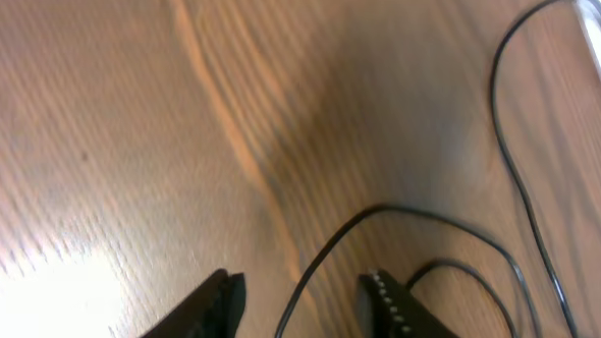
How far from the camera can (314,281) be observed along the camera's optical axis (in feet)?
0.727

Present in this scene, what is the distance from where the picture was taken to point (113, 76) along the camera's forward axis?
192mm

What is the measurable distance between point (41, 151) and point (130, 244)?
2.74 inches

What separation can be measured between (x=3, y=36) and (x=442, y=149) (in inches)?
11.38

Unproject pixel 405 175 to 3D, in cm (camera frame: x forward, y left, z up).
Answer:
(24.9, -7.9, -0.5)

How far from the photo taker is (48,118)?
0.592 ft

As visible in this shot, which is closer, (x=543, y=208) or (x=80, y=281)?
(x=80, y=281)

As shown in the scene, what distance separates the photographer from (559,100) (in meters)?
0.305

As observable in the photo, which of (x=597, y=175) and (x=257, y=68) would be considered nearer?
(x=257, y=68)

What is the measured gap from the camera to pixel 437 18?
0.267 metres

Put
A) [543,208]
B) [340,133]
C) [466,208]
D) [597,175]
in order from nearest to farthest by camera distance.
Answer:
[340,133] → [466,208] → [543,208] → [597,175]

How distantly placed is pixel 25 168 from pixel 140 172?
0.184ft

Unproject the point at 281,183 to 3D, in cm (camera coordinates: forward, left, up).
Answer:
(21.9, 1.2, -1.0)

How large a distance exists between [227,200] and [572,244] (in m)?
0.315

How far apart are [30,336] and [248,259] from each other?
0.119m

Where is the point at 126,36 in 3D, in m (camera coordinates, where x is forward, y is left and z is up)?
(0.195, 0.103, 0.078)

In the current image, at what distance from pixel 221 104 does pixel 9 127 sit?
0.367 feet

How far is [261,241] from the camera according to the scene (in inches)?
8.36

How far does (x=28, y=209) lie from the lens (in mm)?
175

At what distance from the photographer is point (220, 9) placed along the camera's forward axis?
0.698 feet

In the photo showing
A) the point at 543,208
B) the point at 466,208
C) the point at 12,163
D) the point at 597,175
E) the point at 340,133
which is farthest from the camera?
the point at 597,175

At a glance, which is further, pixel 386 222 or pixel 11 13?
pixel 386 222

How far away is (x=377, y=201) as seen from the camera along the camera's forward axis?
240 millimetres
